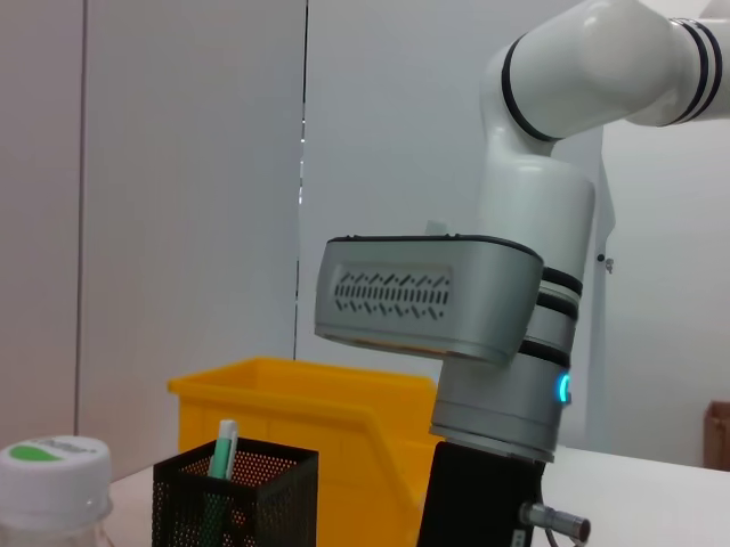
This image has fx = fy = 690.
[request] Looking at this photo, what's the depth of the pen holder located at [234, 494]? Answer in a sentence.
[reply] I'd say 14.8 in.
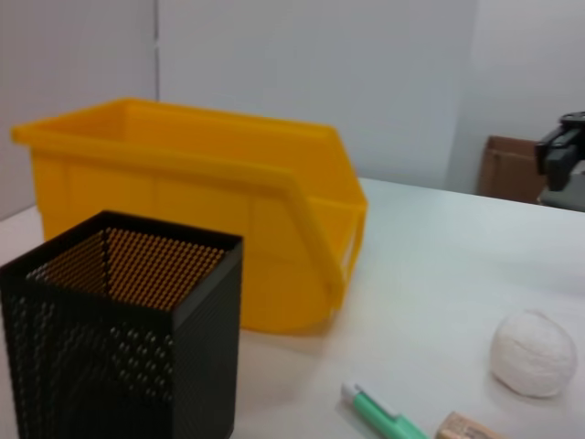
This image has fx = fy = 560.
[request] Looking at this photo, what's the depth of the pen holder located at [119, 339]? Answer in a sentence.
[reply] I'd say 7.7 in.
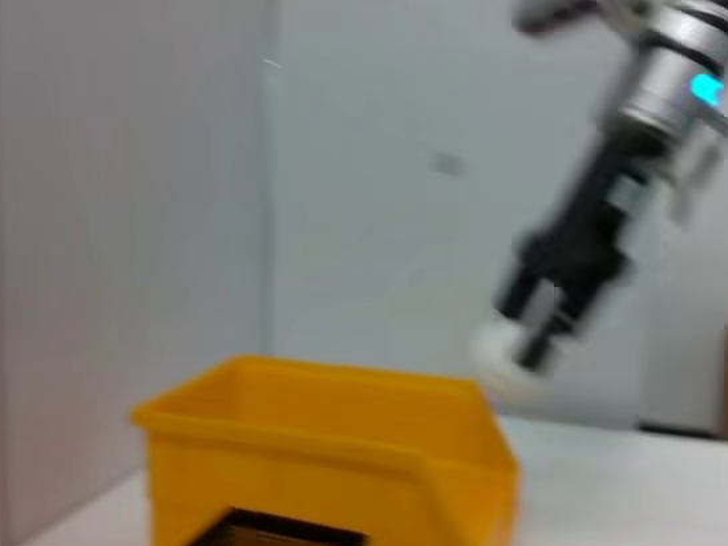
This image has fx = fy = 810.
[request] Looking at this photo, what's the depth of the bin located at [328, 439]? Answer in a sentence.
[reply] I'd say 17.4 in.
